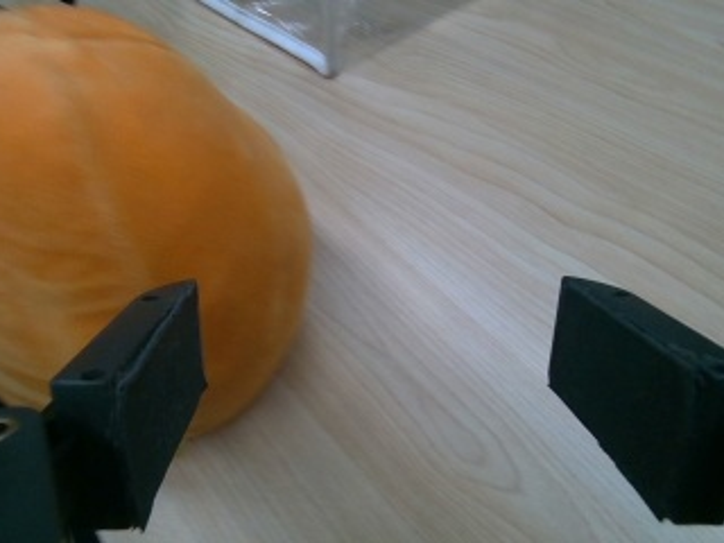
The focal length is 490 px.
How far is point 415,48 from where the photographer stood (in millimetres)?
327

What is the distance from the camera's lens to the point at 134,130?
4.61 inches

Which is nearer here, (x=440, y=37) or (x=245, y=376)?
(x=245, y=376)

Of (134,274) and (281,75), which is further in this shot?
(281,75)

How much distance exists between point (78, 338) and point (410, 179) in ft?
0.598

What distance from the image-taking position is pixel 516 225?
0.773ft

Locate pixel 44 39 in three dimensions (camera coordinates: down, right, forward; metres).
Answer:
(-0.052, -0.072, 0.106)

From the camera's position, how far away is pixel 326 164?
0.874 ft

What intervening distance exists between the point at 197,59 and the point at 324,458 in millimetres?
285

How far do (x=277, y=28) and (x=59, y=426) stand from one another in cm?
34.7

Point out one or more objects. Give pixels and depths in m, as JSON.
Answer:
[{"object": "ball", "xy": [98, 216], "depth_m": 0.118}]

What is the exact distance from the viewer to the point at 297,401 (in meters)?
0.189

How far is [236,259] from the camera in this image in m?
0.134

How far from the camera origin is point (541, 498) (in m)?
0.167

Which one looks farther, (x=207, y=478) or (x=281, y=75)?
(x=281, y=75)

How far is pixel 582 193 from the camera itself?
0.246 m

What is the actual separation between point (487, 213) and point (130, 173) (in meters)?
0.169

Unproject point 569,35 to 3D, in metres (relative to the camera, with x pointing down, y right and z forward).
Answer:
(-0.155, 0.135, 0.328)
